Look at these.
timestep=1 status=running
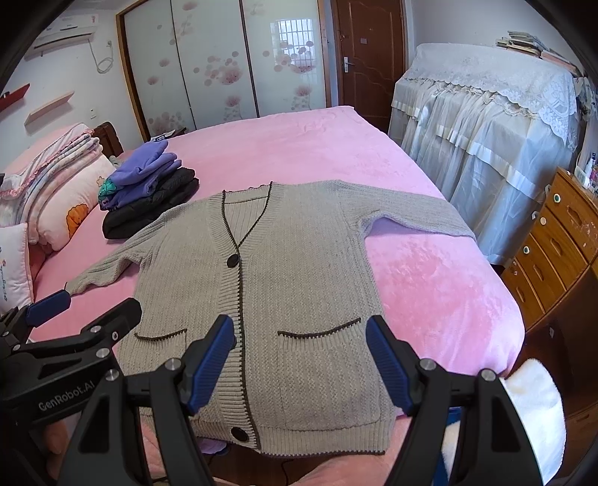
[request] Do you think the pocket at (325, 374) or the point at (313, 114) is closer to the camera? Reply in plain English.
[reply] Going with the pocket at (325, 374).
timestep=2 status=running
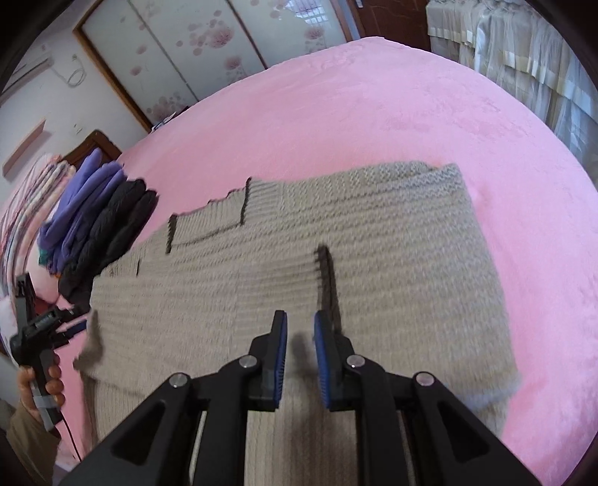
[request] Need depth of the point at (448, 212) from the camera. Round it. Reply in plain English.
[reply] 6 inches, roughly.
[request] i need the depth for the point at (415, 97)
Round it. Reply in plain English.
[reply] 11 inches or so.
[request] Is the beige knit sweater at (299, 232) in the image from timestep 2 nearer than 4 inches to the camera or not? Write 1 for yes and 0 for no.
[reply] 0
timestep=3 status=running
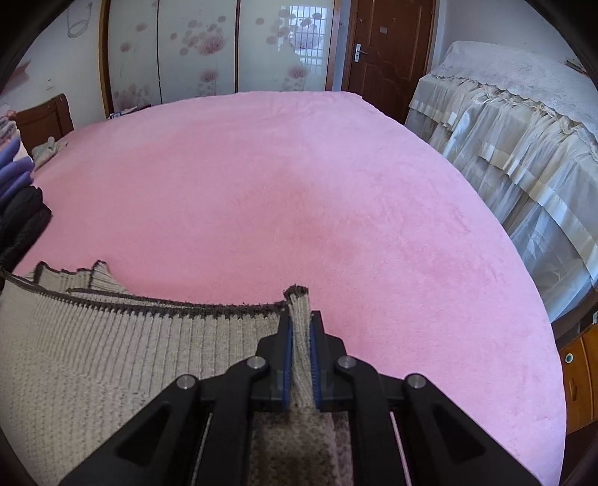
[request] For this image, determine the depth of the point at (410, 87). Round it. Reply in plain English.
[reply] About 68 inches.
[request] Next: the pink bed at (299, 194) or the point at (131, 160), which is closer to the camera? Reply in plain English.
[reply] The pink bed at (299, 194) is in front.
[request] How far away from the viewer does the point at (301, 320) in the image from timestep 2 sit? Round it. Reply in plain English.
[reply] 6 inches from the camera.
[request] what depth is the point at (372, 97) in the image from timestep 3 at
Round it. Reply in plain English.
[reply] Maybe 75 inches.
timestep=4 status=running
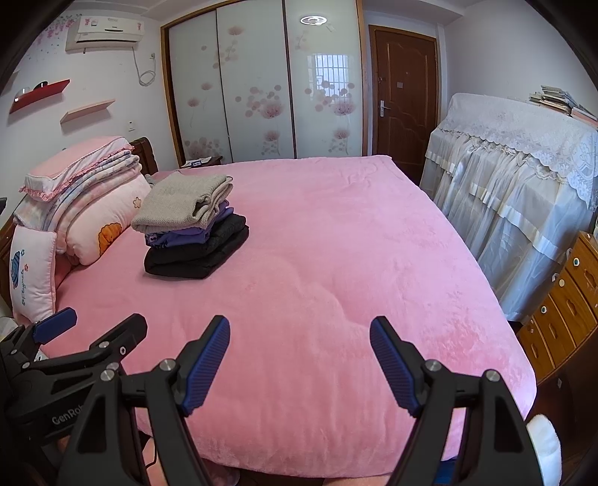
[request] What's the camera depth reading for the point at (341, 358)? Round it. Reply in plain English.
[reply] Close to 16 inches.
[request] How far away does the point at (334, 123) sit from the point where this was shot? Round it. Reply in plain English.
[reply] It's about 77 inches away.
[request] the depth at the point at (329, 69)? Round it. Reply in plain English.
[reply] The camera is 63 inches from the point at (329, 69).
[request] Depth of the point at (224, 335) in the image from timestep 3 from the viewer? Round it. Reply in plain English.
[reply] 5 inches from the camera.
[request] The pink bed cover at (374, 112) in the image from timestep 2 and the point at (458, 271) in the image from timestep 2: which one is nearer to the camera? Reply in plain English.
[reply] The closer one is the point at (458, 271) in the image from timestep 2.
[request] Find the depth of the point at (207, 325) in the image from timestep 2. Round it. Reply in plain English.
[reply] It's about 8 inches away.
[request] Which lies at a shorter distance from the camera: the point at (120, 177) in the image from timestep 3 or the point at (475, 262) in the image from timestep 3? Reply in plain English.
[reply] The nearer one is the point at (475, 262) in the image from timestep 3.
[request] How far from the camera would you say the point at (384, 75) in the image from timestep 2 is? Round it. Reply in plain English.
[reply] Around 14 inches.
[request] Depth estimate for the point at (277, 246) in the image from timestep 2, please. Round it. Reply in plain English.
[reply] It's about 8 inches away.
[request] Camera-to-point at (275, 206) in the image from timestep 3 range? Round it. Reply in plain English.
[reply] Looks like 9 inches.
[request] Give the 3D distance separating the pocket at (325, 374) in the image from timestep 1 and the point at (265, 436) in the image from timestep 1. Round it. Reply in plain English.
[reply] Looks like 6 inches.
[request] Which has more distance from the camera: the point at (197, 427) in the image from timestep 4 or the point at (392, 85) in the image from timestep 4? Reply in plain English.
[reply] The point at (392, 85) in the image from timestep 4 lies farther out.
